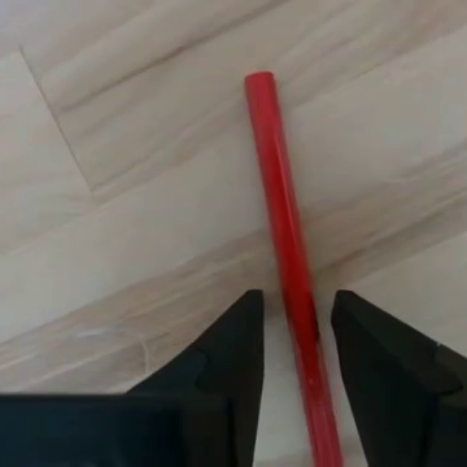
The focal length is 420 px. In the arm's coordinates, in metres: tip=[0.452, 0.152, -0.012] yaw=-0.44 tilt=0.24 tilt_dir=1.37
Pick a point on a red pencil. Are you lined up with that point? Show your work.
Red pencil: pixel (284, 261)
Spot straight below the gripper: (298, 307)
Error right in the image ≈ -0.004 m
Error up in the image ≈ 0.014 m
Image right, in the arm's axes = (cos(yaw), sin(yaw)) = (cos(-0.44), sin(-0.44)) = (0.905, -0.426)
Image up, in the arm's axes = (-sin(yaw), cos(yaw)) = (0.426, 0.905)
Move = error right × image right + error up × image up = -0.004 × (0.905, -0.426) + 0.014 × (0.426, 0.905) = (0.002, 0.014) m
Target = tip + move = (0.452, 0.152) + (0.002, 0.014) = (0.454, 0.166) m
Length of the move = √(0.002² + 0.014²) = 0.014 m
Lined up (within 0.02 m)? 0.014 < 0.02, so yes
